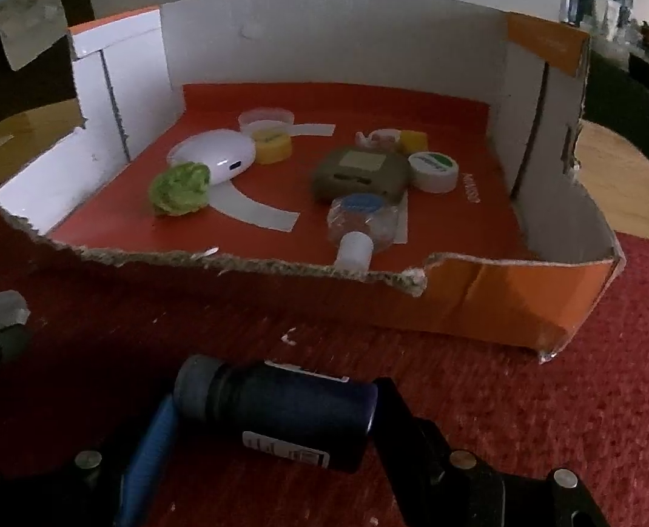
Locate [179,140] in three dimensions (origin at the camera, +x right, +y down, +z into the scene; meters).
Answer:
(-0.109, -0.098, 0.265)

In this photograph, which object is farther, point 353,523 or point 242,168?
point 242,168

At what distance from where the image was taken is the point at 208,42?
10.32 inches

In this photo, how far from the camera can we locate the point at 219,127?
0.908 feet

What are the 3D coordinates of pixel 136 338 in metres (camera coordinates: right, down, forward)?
(-0.077, 0.031, 0.139)

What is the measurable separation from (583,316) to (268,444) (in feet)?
0.387

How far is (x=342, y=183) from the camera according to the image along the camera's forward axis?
0.614ft

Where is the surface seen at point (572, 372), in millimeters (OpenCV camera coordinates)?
(108, 43, 130)

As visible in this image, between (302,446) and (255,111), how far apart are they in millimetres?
249

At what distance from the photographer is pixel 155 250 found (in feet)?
0.552

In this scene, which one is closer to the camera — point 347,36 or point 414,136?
point 414,136

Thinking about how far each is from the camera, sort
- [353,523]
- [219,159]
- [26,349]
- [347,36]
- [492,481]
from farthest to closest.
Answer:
[347,36] → [219,159] → [26,349] → [353,523] → [492,481]

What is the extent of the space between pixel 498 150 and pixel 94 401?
0.941 ft

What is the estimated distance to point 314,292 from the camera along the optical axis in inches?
5.16

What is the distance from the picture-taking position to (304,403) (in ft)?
0.304

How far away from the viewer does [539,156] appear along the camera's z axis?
0.177 meters

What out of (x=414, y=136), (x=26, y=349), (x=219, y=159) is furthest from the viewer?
(x=414, y=136)

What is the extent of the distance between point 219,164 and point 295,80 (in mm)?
130

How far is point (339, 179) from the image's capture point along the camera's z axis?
7.47 inches

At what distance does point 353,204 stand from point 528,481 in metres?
0.133

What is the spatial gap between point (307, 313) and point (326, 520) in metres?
0.079

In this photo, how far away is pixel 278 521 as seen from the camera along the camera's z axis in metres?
0.093

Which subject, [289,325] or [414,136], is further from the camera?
[414,136]
